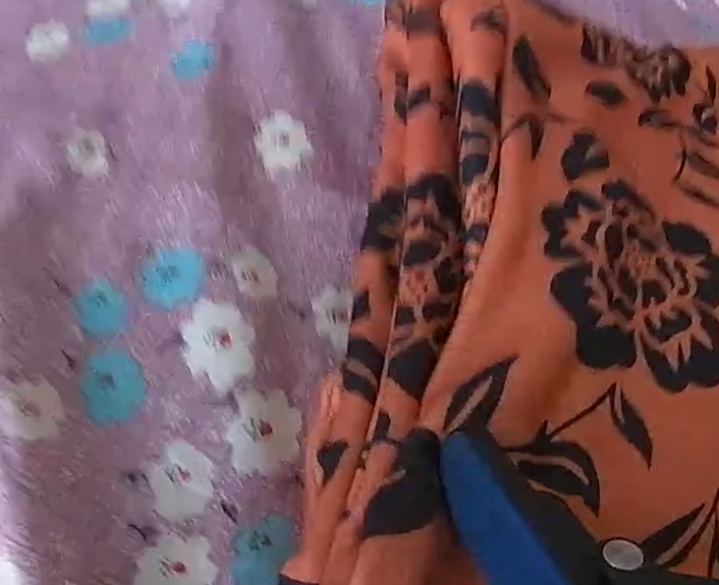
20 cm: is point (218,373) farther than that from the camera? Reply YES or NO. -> NO.
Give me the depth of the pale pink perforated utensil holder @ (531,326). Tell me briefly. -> I can't spot any pale pink perforated utensil holder.
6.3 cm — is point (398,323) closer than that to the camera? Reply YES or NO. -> NO.
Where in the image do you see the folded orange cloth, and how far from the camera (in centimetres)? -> (648,294), 16.6 cm
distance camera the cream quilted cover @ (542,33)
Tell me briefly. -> I can't tell, because I don't see any cream quilted cover.
